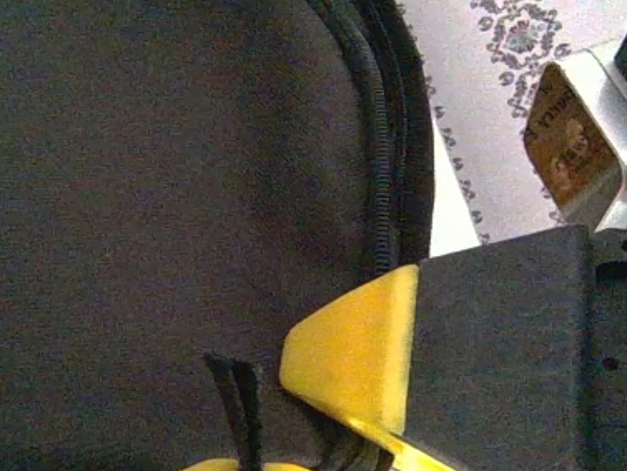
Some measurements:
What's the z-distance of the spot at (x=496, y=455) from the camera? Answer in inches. 4.7
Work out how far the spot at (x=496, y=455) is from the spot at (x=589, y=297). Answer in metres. 0.036
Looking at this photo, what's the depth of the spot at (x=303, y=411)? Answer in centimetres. 16.0
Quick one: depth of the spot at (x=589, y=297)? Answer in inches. 5.1
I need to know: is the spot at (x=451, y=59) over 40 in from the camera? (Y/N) N
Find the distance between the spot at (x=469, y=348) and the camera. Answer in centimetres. 12.9
